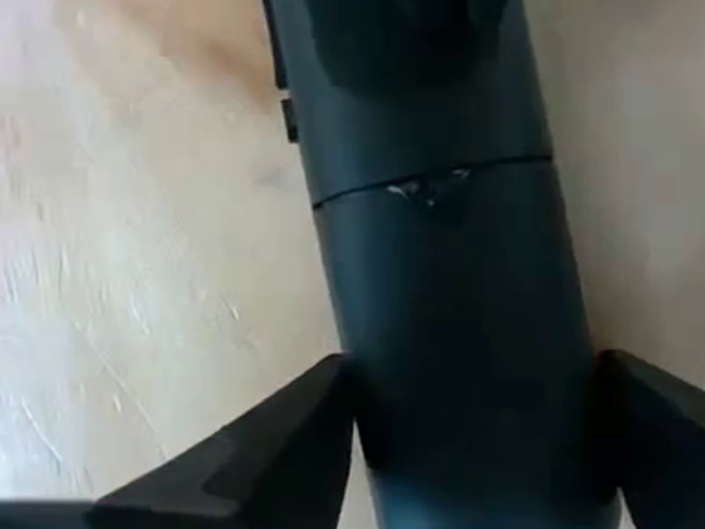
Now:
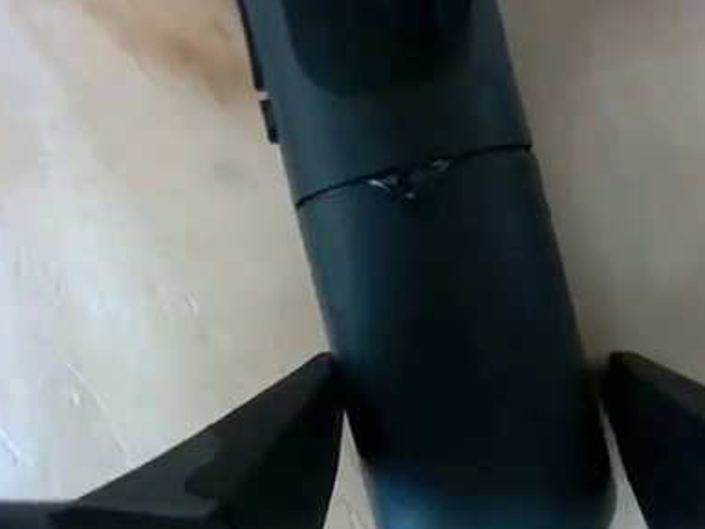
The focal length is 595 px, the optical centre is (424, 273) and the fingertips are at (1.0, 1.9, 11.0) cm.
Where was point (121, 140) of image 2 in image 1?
[160, 144]
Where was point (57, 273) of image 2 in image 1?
[98, 279]
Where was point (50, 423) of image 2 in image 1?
[92, 428]
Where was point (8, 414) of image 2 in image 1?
[51, 420]
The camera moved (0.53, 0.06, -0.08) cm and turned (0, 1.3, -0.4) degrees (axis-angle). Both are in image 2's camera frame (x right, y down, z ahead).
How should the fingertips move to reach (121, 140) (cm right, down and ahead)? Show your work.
Same point in image 1: (160, 144)
Lens distortion: small
Without the rotation = (160, 144) rotated by (0, -1.3, 0.4) degrees = (145, 141)
Shift in x = 145 - 121 = 24 px
Pixels from centre = 145 - 424 = -279 px
Depth = (focal length * move right - pixels from centre * move ahead) / shift = (595 * 0.53 - (-279) * (-0.08)) / 24 = (315.35 - 22.32) / 24 = 293.03 / 24 = 12.2 cm
Right of the camera = (x - centre x) * depth / focal length = (121 - 424) * 12.2 / 595 = -6.2 cm
Down from the camera = (y - centre y) * depth / focal length = (140 - 273) * 12.2 / 595 = -2.7 cm
Offset = (right, down, depth) - fingertips = (-6.2, -2.7, 12.2) - (1.0, 1.9, 11.0) = (-7.2, -4.6, 1.2) cm
Is that point where the fingertips would close? no
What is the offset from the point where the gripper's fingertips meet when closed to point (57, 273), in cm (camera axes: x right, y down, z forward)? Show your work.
Same point in image 1: (98, 279)
Lens distortion: small
Without the rotation = (98, 279) rotated by (0, -1.3, 0.4) degrees = (80, 277)
Shift in x = 80 - 57 = 23 px
Pixels from centre = 80 - 424 = -344 px
Depth = (focal length * move right - pixels from centre * move ahead) / shift = (595 * 0.53 - (-344) * (-0.08)) / 23 = (315.35 - 27.52) / 23 = 287.83 / 23 = 12.5 cm
Right of the camera = (x - centre x) * depth / focal length = (57 - 424) * 12.5 / 595 = -7.7 cm
Down from the camera = (y - centre y) * depth / focal length = (273 - 273) * 12.5 / 595 = 0.0 cm
Offset = (right, down, depth) - fingertips = (-7.7, 0.0, 12.5) - (1.0, 1.9, 11.0) = (-8.7, -1.9, 1.5) cm
Is that point where the fingertips would close? no
